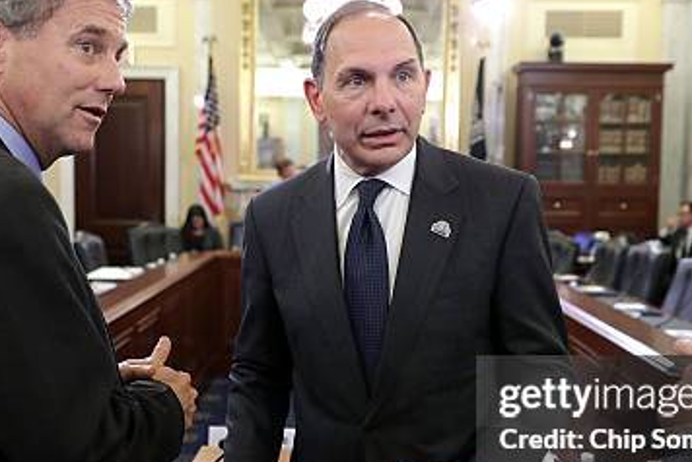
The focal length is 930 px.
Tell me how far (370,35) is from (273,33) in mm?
8868

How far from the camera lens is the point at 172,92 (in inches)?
449

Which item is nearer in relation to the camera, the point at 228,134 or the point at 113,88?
the point at 113,88

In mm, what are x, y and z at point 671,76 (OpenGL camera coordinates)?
(3834, 1816, -10999)

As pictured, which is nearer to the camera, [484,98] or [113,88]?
[113,88]

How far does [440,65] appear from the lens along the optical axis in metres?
9.90

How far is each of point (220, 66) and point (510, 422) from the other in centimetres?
934

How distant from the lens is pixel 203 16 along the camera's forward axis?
444 inches

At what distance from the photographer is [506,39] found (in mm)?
11142

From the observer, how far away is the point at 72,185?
444 inches

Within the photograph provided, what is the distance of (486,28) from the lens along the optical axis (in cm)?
986

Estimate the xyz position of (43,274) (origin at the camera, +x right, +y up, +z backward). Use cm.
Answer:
(-34, -5, -104)

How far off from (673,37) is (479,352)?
1063 centimetres

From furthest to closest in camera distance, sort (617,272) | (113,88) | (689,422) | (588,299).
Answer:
1. (617,272)
2. (588,299)
3. (113,88)
4. (689,422)

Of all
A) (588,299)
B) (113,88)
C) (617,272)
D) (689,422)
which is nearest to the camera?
(689,422)

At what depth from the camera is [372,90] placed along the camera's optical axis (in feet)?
4.74

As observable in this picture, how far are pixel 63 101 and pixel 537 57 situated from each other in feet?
34.3

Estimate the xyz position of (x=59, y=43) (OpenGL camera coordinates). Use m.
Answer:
(-0.38, 0.24, -1.25)

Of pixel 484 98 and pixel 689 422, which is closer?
pixel 689 422

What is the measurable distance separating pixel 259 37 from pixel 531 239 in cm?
902

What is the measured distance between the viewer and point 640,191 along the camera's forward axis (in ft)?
34.9

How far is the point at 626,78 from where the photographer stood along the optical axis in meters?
10.5

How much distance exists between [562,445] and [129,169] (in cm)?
1109
